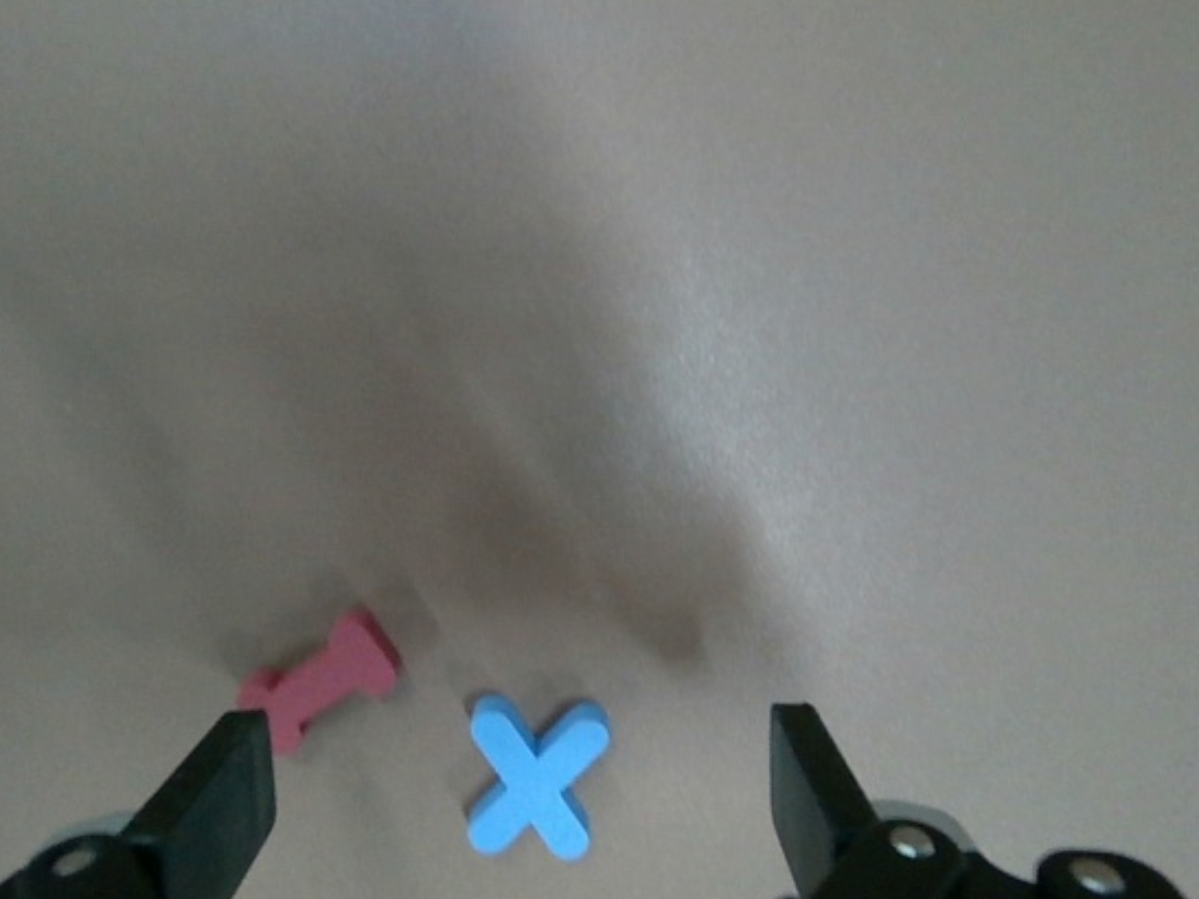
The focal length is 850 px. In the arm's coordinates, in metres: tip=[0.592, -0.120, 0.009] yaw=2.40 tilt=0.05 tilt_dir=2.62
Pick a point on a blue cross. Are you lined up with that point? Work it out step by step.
Blue cross: pixel (531, 775)
Spot straight below the gripper: (523, 689)
Offset right in the picture ≈ 0.001 m
Offset up in the picture ≈ -0.015 m
Picture right, in the arm's axes = (cos(yaw), sin(yaw)) = (cos(2.40), sin(2.40)) = (-0.737, 0.675)
Picture up, in the arm's axes = (-sin(yaw), cos(yaw)) = (-0.675, -0.737)
Move = offset right * picture right + offset up * picture up = 0.001 * (-0.737, 0.675) + (-0.015) * (-0.675, -0.737) = (0.009, 0.012) m
Goal = tip + move = (0.592, -0.120) + (0.009, 0.012) = (0.601, -0.108) m
Length of the move = sqrt(0.009^2 + 0.012^2) = 0.015 m
Lined up (within 0.02 m)? 0.015 < 0.02, so yes
